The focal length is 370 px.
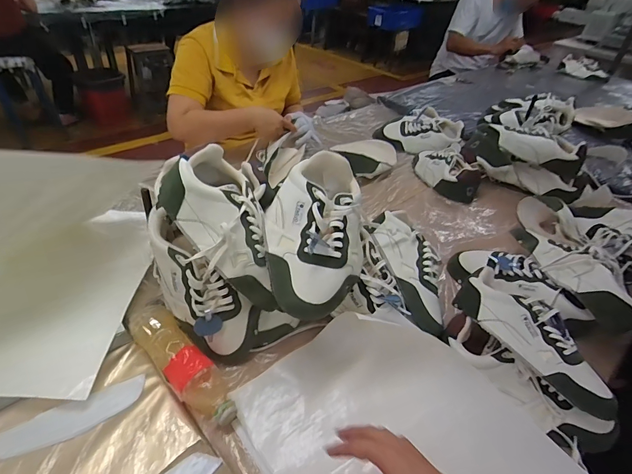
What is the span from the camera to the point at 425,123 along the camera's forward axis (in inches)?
46.95

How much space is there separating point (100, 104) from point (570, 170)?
2682 mm

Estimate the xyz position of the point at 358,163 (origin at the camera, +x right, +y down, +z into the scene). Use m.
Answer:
(0.116, -0.200, 1.016)

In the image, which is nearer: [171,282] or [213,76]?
[171,282]

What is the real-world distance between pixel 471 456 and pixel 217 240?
45.6 centimetres

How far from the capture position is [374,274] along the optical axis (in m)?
0.57

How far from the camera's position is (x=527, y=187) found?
1008 mm

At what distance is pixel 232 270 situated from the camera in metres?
0.51

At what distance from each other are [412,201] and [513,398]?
0.54 m

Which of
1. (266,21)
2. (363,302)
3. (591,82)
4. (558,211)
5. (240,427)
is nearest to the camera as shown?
(240,427)

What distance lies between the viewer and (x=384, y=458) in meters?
0.35

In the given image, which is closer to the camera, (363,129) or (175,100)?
(175,100)

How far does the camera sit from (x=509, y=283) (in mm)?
678

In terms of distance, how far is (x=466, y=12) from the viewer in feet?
6.77

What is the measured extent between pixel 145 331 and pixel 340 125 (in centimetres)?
98.6

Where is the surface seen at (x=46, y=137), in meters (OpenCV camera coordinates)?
(-1.680, -0.621, 2.312)

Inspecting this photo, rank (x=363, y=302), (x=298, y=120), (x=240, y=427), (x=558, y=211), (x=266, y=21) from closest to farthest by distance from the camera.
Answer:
(x=240, y=427) < (x=363, y=302) < (x=558, y=211) < (x=266, y=21) < (x=298, y=120)

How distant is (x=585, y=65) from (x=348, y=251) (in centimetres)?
239.1

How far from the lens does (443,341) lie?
0.56 meters

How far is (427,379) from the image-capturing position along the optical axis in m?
0.55

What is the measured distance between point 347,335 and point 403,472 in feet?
0.82

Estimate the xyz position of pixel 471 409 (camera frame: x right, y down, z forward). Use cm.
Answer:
(22.2, 24.6, 53.1)

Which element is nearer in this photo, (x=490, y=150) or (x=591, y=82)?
(x=490, y=150)
